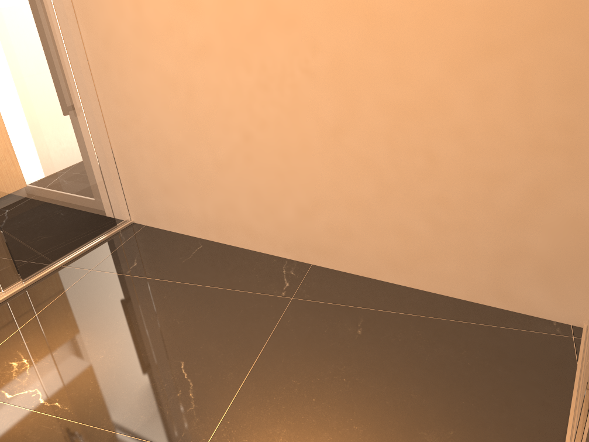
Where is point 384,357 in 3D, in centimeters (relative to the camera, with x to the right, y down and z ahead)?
(40, 61, 230)

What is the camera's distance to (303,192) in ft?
9.27

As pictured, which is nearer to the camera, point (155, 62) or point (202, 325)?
point (202, 325)

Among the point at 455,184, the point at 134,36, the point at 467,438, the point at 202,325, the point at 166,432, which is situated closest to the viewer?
the point at 467,438

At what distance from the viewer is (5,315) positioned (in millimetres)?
2868

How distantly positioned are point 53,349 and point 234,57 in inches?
67.7

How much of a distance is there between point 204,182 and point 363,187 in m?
1.07

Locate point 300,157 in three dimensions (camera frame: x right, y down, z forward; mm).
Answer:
(31, -333, 2734)

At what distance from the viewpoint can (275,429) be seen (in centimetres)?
201

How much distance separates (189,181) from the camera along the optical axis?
10.7 ft

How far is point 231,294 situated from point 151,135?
45.5 inches

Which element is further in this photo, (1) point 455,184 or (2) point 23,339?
(2) point 23,339

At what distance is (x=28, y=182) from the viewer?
9.90 ft

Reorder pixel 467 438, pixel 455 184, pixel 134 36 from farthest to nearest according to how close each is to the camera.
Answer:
1. pixel 134 36
2. pixel 455 184
3. pixel 467 438

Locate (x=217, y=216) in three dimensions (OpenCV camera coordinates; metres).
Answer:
(-0.48, -0.03, 3.27)

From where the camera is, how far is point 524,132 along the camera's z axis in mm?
2099

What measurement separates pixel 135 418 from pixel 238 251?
1.31m

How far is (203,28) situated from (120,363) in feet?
5.62

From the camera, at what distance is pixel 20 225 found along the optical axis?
9.91ft

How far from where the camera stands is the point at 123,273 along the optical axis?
3.15m

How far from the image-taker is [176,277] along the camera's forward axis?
304cm

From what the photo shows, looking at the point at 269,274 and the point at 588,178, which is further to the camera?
the point at 269,274

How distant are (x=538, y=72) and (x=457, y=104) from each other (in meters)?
0.33
